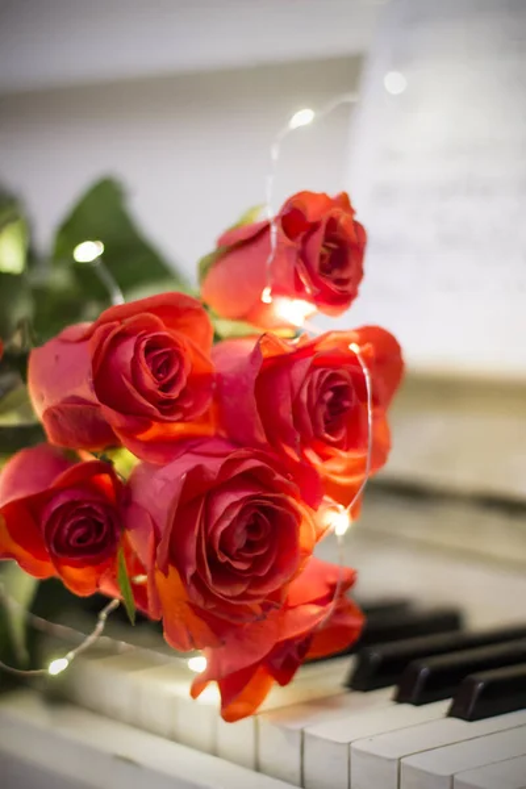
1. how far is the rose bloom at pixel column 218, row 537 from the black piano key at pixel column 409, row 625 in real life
About 6.8 inches
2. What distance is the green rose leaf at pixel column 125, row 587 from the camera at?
About 20.3 inches
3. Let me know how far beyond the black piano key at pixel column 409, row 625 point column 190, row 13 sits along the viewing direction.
About 4.9 inches
